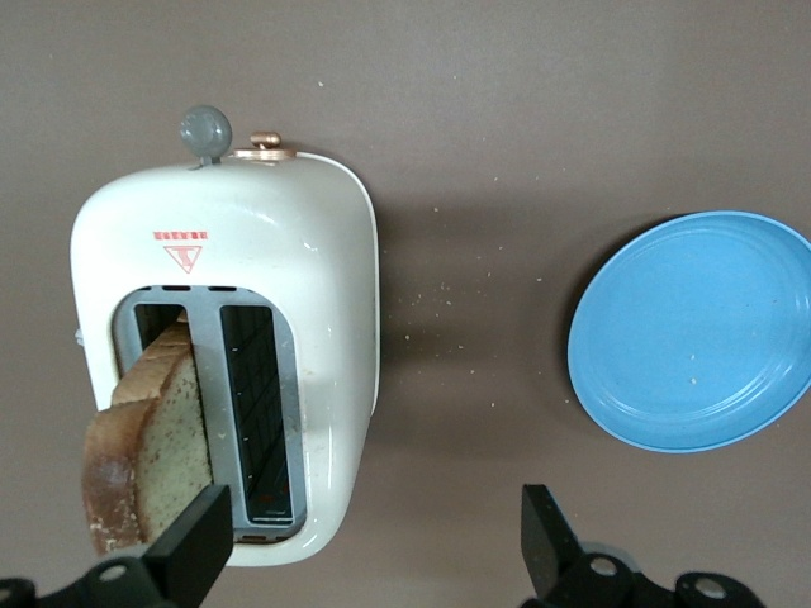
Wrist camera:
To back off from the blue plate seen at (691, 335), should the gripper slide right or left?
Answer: left
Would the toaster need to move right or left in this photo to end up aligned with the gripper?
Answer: right
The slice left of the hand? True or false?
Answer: true
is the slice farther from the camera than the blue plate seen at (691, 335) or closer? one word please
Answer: closer
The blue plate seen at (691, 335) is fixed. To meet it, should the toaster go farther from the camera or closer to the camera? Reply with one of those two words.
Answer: farther
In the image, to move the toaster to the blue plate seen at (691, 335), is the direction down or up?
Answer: down
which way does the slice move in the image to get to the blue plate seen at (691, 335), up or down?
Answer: up
